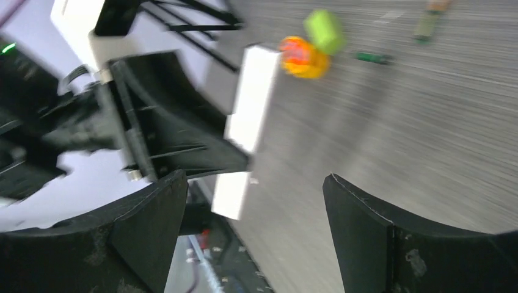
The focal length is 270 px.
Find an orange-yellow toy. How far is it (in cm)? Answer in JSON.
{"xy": [305, 61], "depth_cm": 33.0}
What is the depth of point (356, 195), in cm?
10.4
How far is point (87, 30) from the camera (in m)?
0.190
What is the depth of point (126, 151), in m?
0.211
